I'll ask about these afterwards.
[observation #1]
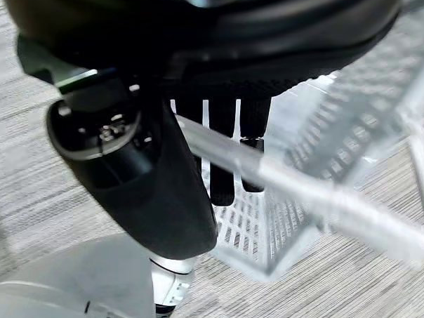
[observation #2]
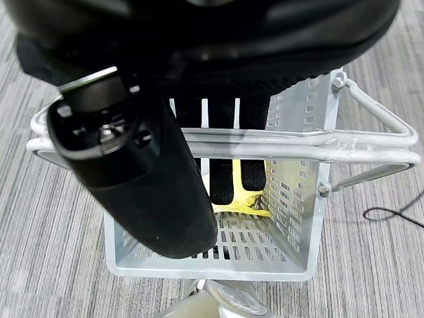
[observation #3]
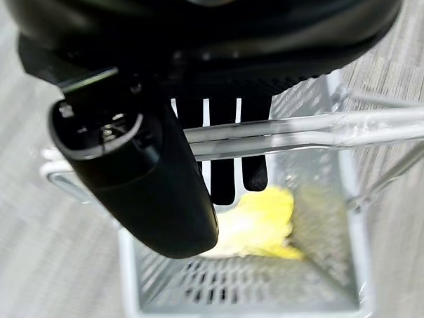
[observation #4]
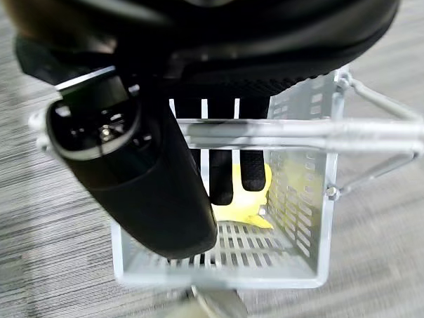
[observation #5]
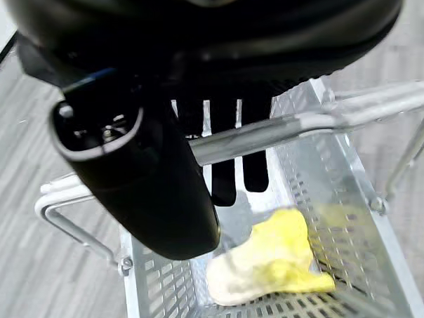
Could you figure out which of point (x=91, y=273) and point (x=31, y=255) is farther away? I think point (x=31, y=255).
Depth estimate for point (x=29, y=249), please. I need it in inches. It's 34.6 inches away.
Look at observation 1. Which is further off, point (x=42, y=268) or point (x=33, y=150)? Point (x=33, y=150), by depth.
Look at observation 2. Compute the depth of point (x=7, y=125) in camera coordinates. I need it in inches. Estimated at 27.8 inches.
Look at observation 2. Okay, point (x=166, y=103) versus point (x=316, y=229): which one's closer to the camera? Closer: point (x=166, y=103)
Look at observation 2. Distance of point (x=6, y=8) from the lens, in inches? That's 1.7 inches.
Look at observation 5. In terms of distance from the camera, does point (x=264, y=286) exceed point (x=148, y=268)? yes
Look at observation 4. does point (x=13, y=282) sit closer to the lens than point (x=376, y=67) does yes
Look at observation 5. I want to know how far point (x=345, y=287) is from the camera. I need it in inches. 10.8 inches from the camera.
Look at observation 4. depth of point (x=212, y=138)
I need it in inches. The depth is 5.0 inches.
